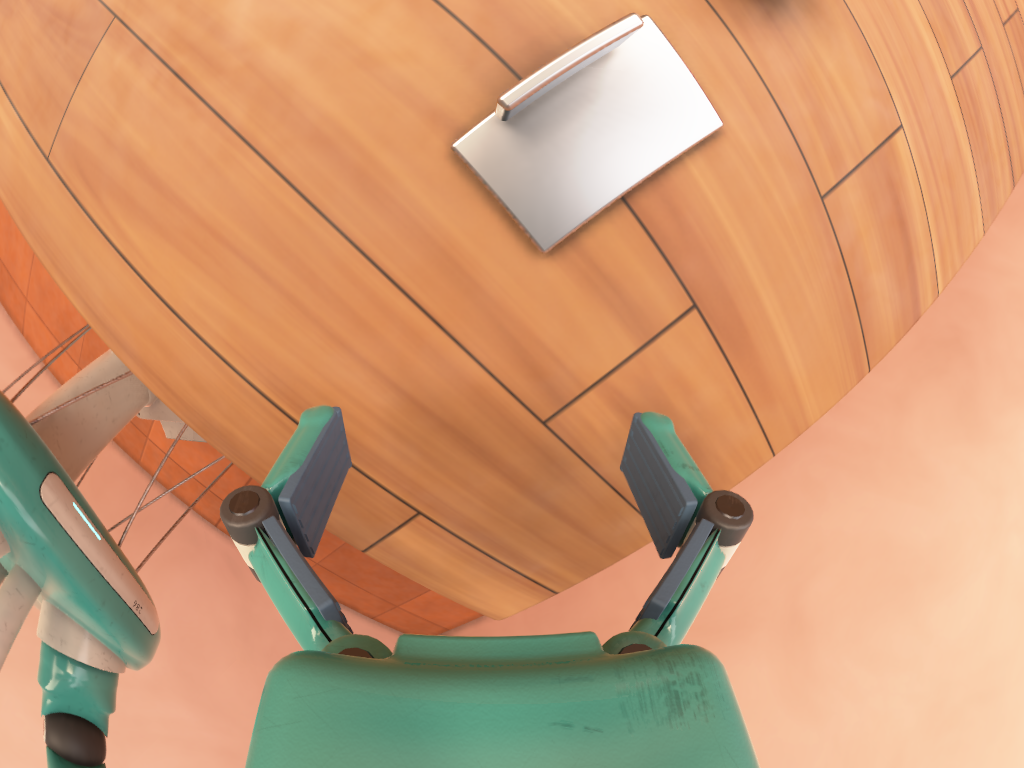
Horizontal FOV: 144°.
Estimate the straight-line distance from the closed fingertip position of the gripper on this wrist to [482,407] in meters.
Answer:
0.053

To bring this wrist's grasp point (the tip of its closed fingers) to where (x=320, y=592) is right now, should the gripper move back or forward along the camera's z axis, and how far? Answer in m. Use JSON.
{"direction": "back", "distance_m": 0.069}

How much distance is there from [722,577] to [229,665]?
1.640m

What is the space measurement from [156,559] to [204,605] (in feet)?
0.774

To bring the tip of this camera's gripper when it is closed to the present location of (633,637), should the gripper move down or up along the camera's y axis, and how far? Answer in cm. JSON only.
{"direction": "down", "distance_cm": 2.7}

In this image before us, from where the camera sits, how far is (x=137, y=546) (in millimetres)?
903

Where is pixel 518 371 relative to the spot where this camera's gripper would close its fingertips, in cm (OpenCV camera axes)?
(1.1, -2.4, 4.4)

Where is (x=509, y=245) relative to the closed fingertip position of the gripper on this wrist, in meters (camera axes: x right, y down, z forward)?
(0.007, -0.072, 0.017)

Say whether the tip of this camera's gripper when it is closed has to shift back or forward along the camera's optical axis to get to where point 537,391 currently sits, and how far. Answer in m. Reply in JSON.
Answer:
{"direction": "forward", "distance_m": 0.050}

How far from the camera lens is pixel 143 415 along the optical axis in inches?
28.87

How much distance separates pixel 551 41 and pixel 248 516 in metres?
0.178

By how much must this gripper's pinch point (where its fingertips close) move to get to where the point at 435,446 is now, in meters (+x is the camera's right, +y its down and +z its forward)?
(-0.029, 0.012, 0.062)

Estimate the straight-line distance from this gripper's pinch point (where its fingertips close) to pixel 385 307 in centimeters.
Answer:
7.1

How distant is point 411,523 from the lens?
22.3cm

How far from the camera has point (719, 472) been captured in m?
0.222

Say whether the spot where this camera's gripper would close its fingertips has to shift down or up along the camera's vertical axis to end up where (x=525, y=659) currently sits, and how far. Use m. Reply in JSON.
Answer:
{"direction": "down", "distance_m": 0.022}

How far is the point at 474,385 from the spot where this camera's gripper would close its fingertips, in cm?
5.0

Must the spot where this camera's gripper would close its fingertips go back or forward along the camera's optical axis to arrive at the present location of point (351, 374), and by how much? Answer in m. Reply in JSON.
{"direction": "forward", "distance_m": 0.039}

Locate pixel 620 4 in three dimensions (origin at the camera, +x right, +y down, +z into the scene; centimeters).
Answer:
(4.1, -14.5, 10.3)

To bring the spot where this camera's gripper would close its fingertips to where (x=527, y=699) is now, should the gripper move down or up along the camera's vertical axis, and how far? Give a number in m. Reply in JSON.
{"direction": "down", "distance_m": 0.022}
